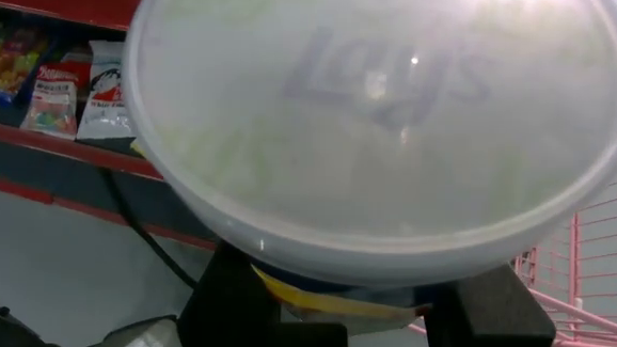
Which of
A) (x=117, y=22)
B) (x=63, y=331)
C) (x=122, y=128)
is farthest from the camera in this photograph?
(x=63, y=331)

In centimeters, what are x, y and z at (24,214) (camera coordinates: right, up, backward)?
(-97.2, -13.9, -121.6)

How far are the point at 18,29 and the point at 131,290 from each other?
0.772 metres

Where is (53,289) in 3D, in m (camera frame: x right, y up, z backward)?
(-0.800, -0.367, -1.118)

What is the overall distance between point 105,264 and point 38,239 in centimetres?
25.3

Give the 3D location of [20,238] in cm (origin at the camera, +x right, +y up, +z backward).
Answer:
(-95.8, -21.7, -118.6)

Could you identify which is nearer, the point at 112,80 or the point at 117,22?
the point at 117,22

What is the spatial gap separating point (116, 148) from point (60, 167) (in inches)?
25.04

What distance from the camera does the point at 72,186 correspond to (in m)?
1.141

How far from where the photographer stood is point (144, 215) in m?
1.083

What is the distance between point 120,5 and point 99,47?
543mm

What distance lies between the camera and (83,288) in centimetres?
111.6

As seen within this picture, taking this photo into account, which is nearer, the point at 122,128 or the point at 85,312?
the point at 122,128

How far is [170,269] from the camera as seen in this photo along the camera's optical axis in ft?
3.680

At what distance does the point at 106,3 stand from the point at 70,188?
103.4 centimetres

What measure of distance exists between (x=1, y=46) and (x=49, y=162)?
0.475m

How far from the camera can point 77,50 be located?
81.1 centimetres

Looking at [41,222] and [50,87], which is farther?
[41,222]

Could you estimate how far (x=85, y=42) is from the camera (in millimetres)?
830

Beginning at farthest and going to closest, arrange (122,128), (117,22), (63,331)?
(63,331) → (122,128) → (117,22)

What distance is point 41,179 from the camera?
1.162 meters

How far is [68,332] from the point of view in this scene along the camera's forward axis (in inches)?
41.88

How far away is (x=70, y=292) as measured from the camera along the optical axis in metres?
1.114
